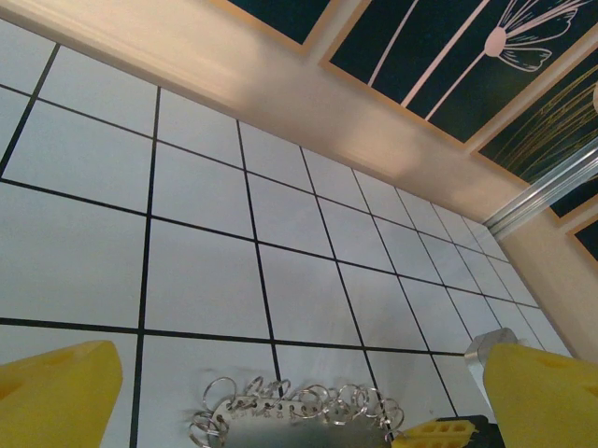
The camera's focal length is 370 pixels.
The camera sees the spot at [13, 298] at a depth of 20.7 centimeters.
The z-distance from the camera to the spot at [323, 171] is 52.1 centimeters.
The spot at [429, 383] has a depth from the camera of 36.4 centimeters.
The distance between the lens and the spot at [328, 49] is 45.9 centimeters.
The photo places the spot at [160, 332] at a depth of 24.3 centimeters.
